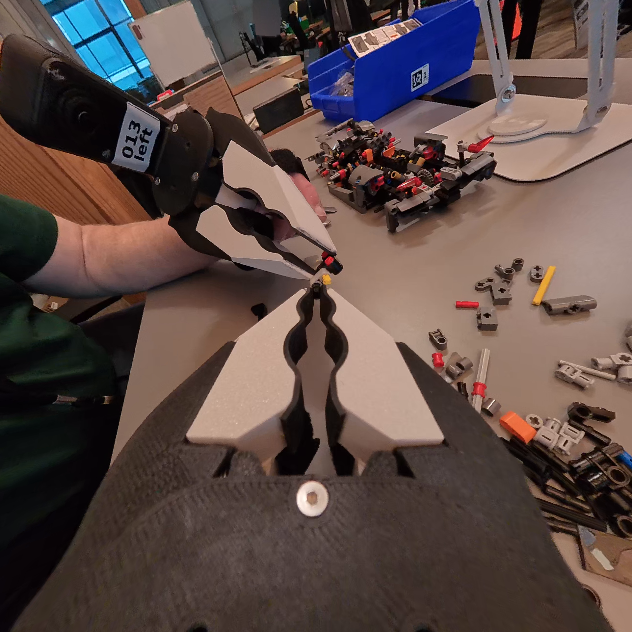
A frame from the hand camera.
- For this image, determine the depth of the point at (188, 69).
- About 139.4 inches.
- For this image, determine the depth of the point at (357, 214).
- About 13.4 inches.
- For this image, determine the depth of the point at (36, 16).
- About 140.9 inches.
